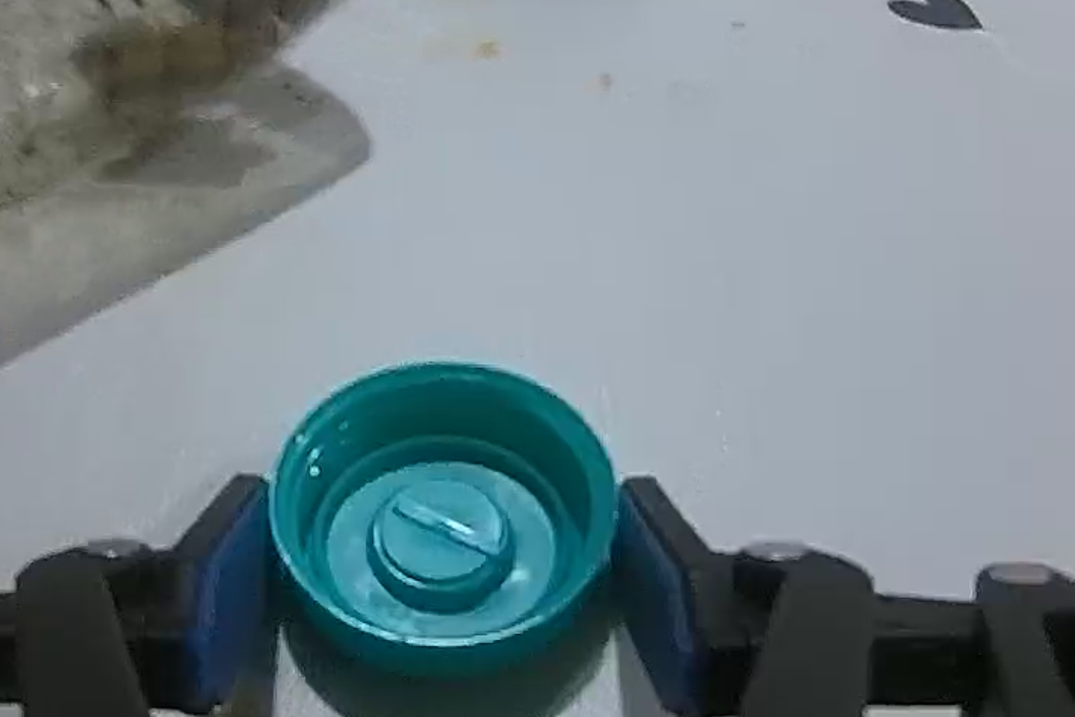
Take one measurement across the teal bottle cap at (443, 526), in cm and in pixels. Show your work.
Physical size: about 4.0 cm
Opposite edges: (443, 365), (443, 672)
Apparent size = 672 - 365 = 307 px
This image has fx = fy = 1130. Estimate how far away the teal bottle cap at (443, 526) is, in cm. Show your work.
Distance from the camera = focal length * physical size / apparent size = 1130 * 4.0 / 307 = 14.7 cm
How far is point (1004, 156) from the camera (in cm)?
24.7
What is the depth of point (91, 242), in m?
0.224
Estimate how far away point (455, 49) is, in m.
0.280
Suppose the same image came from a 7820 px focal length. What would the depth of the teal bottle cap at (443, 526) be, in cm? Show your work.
Distance from the camera = focal length * physical size / apparent size = 7820 * 4.0 / 307 = 101.9 cm
